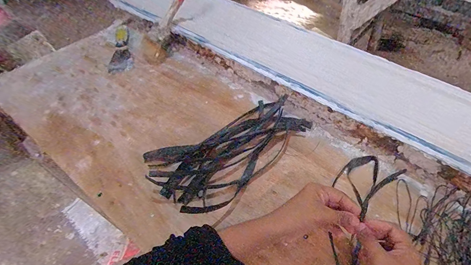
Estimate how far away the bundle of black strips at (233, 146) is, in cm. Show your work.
Edge pixels: (159, 190), (311, 122)
Real span parallel to the image plane ≈ 30.7 cm
Span in pixels = √((311 - 159)² + (190 - 122)²) = 167 px
Focal length ≈ 270 px
Distance = focal length × real span / span in pixels = 270 × 30.7 / 167 = 49.6 cm
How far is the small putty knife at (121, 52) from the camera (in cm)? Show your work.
Edge pixels: (124, 24), (113, 73)
Real span parallel to the image plane ≈ 13.1 cm
Span in pixels = √((124 - 113)² + (73 - 24)²) = 50 px
Distance = focal length × real span / span in pixels = 270 × 13.1 / 50 = 70.7 cm
